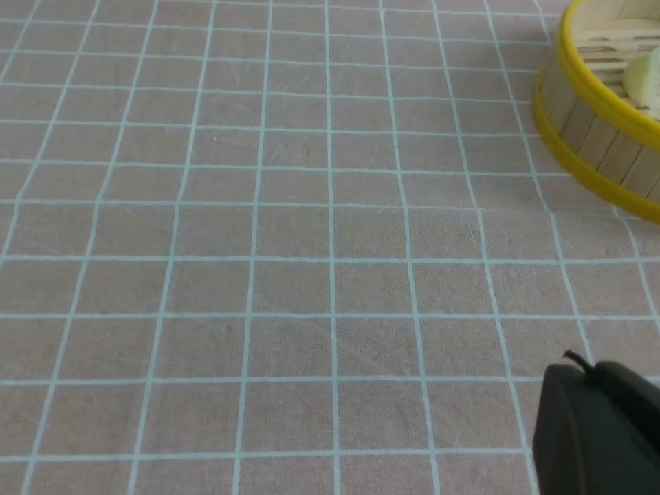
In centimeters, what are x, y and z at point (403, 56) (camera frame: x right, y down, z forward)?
(6.0, -15.6, 50.9)

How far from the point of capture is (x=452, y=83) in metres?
0.490

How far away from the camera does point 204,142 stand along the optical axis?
43.5cm

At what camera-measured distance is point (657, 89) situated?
45.1 centimetres

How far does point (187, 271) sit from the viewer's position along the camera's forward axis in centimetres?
36.7

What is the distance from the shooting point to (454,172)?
429 mm

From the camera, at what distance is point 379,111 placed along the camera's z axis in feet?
1.527

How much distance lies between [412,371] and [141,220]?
0.626 feet

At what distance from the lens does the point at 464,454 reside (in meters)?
0.307

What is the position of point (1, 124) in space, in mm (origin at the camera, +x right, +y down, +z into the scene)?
(-226, -85, 436)

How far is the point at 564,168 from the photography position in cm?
43.5

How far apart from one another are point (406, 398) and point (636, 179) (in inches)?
8.29

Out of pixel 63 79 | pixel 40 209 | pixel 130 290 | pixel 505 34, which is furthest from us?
pixel 505 34

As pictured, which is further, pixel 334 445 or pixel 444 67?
pixel 444 67

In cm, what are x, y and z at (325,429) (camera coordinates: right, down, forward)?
(-0.2, 9.2, 31.2)

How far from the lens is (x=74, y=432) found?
0.305 m

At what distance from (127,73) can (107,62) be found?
20 mm

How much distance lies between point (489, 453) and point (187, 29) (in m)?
0.401

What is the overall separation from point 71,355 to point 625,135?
1.138ft

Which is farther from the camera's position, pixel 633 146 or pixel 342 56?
pixel 342 56

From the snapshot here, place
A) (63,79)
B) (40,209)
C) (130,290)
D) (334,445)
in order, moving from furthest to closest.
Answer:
(63,79) → (40,209) → (130,290) → (334,445)

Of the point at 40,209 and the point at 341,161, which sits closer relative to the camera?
the point at 40,209
